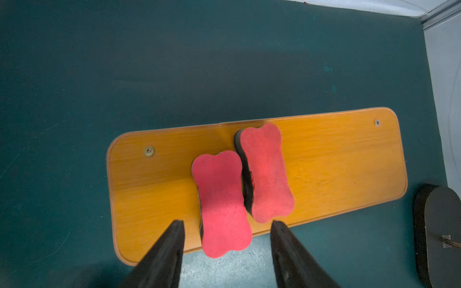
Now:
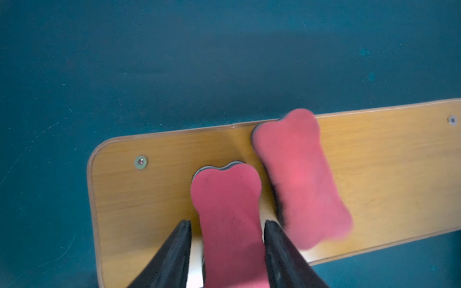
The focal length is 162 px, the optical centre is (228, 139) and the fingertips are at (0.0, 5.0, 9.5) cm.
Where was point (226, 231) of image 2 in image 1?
[218, 198]
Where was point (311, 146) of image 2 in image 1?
[274, 147]
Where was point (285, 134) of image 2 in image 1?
[258, 138]
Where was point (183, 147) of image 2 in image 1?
[182, 140]
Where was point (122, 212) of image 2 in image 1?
[134, 190]
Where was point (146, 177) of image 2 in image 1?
[153, 163]
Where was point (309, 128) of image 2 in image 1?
[274, 135]
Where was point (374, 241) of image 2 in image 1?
[325, 211]
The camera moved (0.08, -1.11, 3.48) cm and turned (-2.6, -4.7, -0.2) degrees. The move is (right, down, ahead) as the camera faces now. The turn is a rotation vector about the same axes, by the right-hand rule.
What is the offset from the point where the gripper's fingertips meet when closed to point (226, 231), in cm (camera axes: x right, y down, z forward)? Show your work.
Same point in image 1: (218, 198)
Lens distortion: small
Without the rotation = (218, 198) rotated by (2.6, 4.7, 0.2) degrees = (231, 190)
Disparity in y = 190 - 231 = -41 px
Pixels from centre = 190 - 139 = 51 px
Depth = (focal length * move down - pixels from centre * move ahead) / disparity = (162 * (-1.11) - 51 * 3.48) / (-41) = (-179.82 - 177.48) / (-41) = -357.3 / (-41) = 8.7 cm
Right of the camera ~ -0.1 cm
Down from the camera ~ 4.6 cm
From the fingertips = (right, down, depth) - fingertips = (-0.1, 4.6, 8.7) - (0.0, 5.0, 9.5) = (-0.1, -0.4, -0.8) cm
Between the fingers? yes
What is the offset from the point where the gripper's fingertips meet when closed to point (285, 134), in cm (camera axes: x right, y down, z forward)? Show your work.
Same point in image 1: (258, 138)
Lens distortion: small
Without the rotation = (258, 138) rotated by (2.6, 4.7, 0.2) degrees = (272, 131)
Disparity in x = 272 - 285 = -13 px
Pixels from centre = 272 - 228 = 44 px
Depth = (focal length * move right - pixels from centre * move ahead) / disparity = (162 * 0.08 - 44 * 3.48) / (-13) = (12.96 - 153.12) / (-13) = -140.16 / (-13) = 10.8 cm
Right of the camera = (x - centre x) * depth / focal length = (285 - 228) * 10.8 / 162 = 3.8 cm
Down from the camera = (y - centre y) * depth / focal length = (134 - 139) * 10.8 / 162 = -0.3 cm
From the fingertips = (right, down, depth) - fingertips = (3.8, -0.3, 10.8) - (0.0, 5.0, 9.5) = (3.8, -5.3, 1.3) cm
Between the fingers? no
